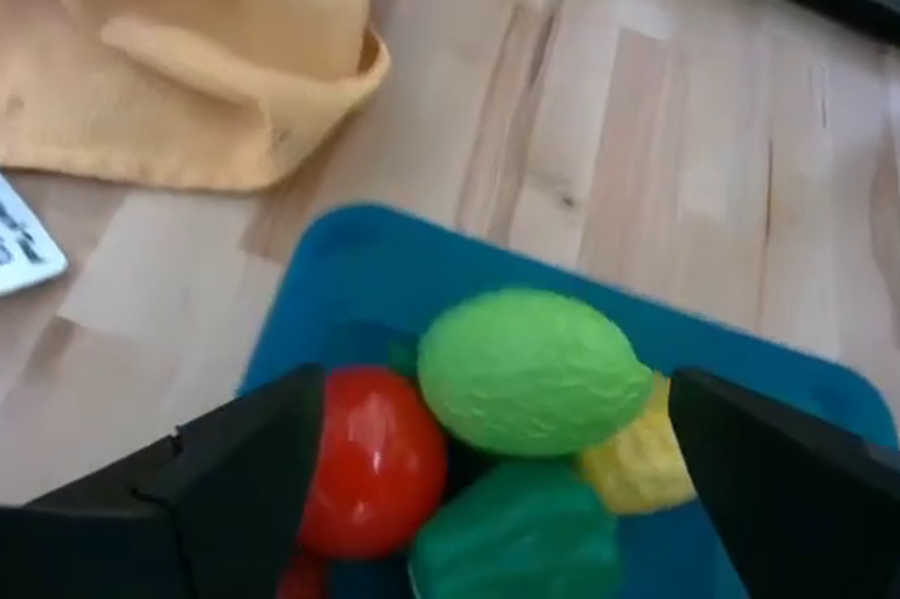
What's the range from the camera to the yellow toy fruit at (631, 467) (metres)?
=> Somewhere near 0.165 m.
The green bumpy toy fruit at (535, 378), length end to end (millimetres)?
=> I'd say 66 mm.
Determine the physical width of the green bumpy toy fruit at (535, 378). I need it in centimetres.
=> It's about 4.6 cm across.
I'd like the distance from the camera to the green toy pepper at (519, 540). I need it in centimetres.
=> Estimated at 14.7 cm.
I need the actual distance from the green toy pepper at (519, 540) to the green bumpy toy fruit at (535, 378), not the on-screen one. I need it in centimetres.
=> Around 4.2 cm.
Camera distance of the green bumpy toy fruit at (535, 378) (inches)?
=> Approximately 5.9 in.
